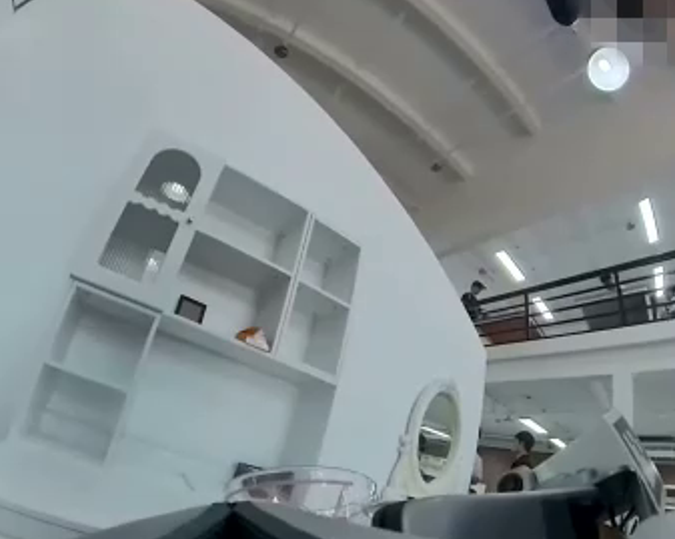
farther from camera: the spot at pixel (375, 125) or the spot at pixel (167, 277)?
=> The spot at pixel (375, 125).
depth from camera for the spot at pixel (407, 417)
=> 5.6 ft.
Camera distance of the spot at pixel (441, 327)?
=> 7.1 ft.
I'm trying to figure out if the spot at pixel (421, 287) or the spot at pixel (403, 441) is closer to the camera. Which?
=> The spot at pixel (403, 441).
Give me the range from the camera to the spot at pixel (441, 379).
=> 6.4 ft.
